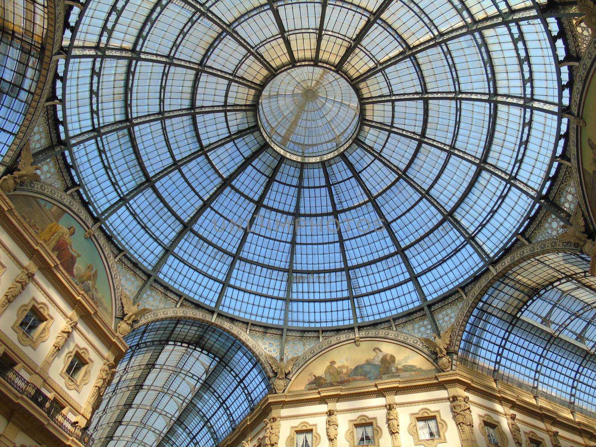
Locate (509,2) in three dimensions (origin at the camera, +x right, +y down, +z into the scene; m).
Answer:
(11.46, -11.98, 24.23)

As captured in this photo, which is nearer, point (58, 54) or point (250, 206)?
point (58, 54)

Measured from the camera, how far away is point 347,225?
39.1 metres

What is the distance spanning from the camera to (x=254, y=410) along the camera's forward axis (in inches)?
1339

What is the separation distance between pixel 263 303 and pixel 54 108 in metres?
21.7

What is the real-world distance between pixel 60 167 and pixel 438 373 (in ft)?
93.0

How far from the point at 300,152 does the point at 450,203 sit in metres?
13.0

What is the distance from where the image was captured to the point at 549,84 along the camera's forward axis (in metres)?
25.2

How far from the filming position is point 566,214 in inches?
1054

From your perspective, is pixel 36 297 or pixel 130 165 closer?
pixel 36 297

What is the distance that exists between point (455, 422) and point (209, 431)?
26056mm

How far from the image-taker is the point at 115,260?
32.2 m

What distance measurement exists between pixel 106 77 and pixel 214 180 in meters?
11.6

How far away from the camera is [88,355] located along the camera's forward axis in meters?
27.1

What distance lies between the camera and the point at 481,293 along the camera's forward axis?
33.1m

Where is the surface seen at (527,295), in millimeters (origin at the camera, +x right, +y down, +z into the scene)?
(17815, 5572, 34688)

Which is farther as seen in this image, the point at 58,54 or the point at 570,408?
the point at 570,408

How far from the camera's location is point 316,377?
3384 centimetres

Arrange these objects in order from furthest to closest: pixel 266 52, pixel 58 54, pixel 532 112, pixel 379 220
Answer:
pixel 379 220 > pixel 266 52 > pixel 532 112 > pixel 58 54

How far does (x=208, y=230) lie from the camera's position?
37.7 metres

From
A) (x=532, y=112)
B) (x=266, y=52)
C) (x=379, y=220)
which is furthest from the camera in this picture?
(x=379, y=220)

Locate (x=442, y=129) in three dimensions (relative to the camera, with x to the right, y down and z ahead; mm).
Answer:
(10751, -7006, 33250)

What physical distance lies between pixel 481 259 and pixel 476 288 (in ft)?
7.33
